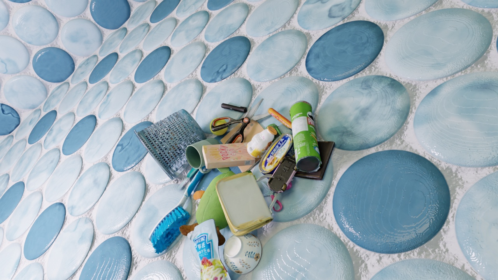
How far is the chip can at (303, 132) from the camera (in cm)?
104.2
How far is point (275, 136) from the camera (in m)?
1.13
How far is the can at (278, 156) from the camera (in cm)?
108.1
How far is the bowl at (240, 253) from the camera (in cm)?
97.1
